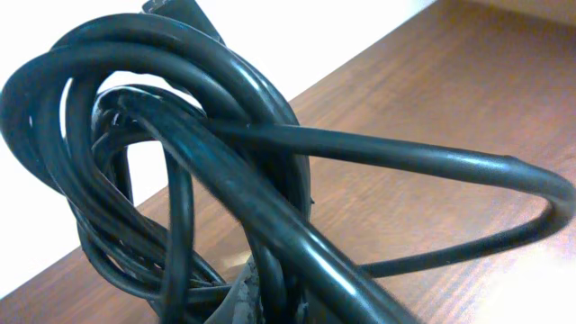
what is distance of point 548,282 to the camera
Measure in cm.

Depth: 33.9 cm.

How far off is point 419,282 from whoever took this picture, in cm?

The camera is 35.5 cm from point 419,282.

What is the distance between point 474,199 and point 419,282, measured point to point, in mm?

Just about 152 mm.

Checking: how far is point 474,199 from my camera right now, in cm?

That's 41.2 cm.

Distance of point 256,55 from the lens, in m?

Approximately 0.470 m.

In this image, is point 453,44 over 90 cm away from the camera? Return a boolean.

False

